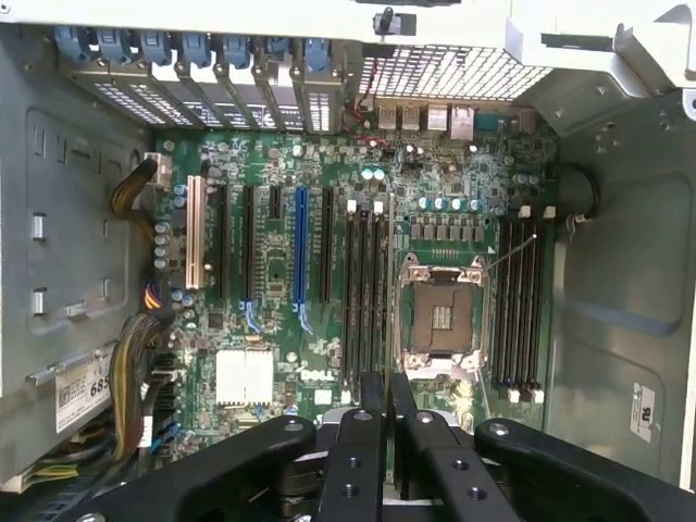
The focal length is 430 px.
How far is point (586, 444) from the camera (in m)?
0.31
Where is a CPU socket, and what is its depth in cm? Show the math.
Position in the image: (440, 334)
Opposite edges: (438, 376), (443, 267)
Apparent size = √((443 - 438)² + (376 - 267)²) = 109 px
Physical size ≈ 9.0 cm
Depth = focal length × physical size / apparent size = 430 × 9.0 / 109 = 35.5 cm
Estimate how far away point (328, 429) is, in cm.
11.0
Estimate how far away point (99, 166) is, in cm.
27.3
